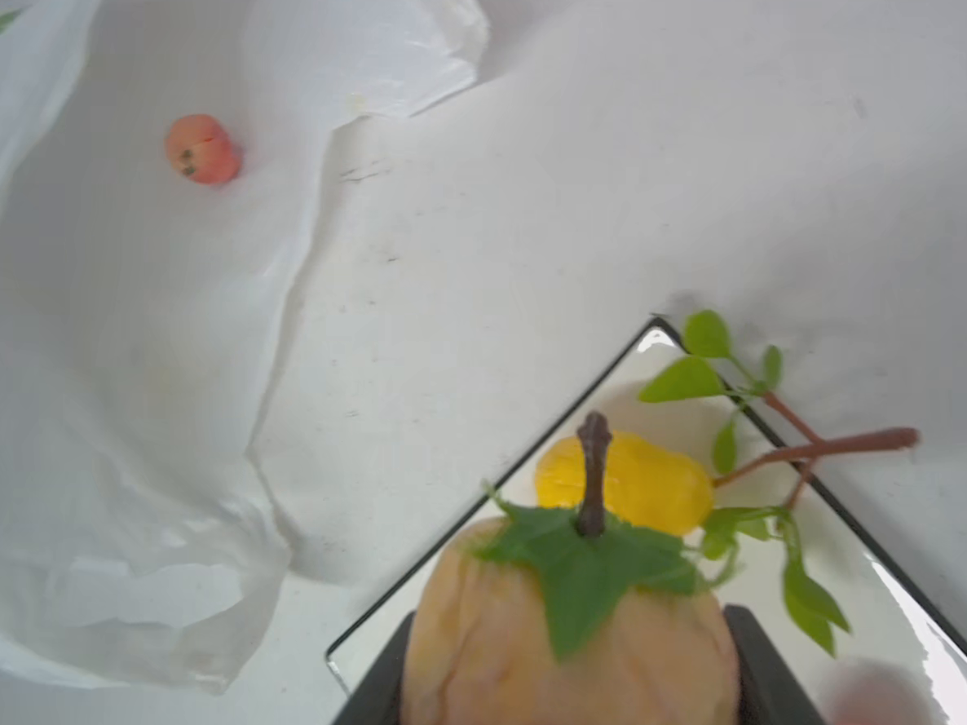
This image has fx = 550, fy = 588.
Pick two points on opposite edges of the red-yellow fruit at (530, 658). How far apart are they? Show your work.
Actual size ≈ 4.6 cm
Edge pixels: (406, 658), (736, 658)
Apparent size = 736 - 406 = 330 px
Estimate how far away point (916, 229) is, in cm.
21.7
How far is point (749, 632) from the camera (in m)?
0.083
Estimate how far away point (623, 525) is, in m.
0.088
